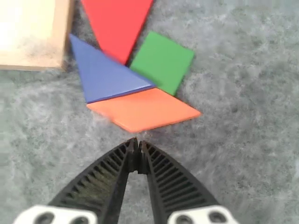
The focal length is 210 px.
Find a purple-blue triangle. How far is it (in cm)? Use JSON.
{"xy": [104, 75], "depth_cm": 13.5}
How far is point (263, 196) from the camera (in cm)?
14.0
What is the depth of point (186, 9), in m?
0.157
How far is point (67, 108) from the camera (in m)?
0.142
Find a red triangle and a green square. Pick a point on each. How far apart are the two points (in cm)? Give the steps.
Red triangle: at (117, 24), depth ≈ 14.8 cm
Green square: at (163, 61), depth ≈ 14.4 cm
Offset in the image plane ≈ 4.2 cm
Depth offset = 14.8 - 14.4 = 0.4 cm
Total distance = √(offset in the image plane² + depth offset²) = √(4.2² + 0.4²) = 4.2 cm
